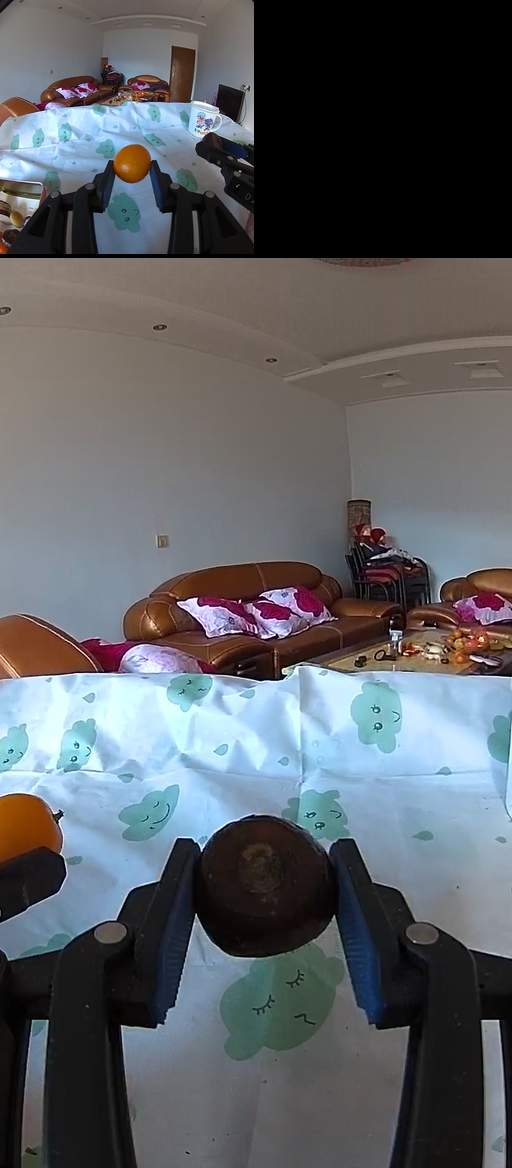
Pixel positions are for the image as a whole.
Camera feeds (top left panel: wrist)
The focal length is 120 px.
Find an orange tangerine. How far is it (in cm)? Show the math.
Location: (132, 163)
Endpoints: (119, 150), (145, 176)
Span in the image = √((145 − 119)² + (176 − 150)²) = 37 px
Actual span ≈ 3.4 cm
Distance = focal length × actual span ÷ span in the image = 120 × 3.4 ÷ 37 = 11.0 cm
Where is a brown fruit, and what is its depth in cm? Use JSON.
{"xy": [213, 139], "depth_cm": 12.4}
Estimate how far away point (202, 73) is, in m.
2.873
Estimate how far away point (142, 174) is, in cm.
10.3
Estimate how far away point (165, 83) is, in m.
3.490
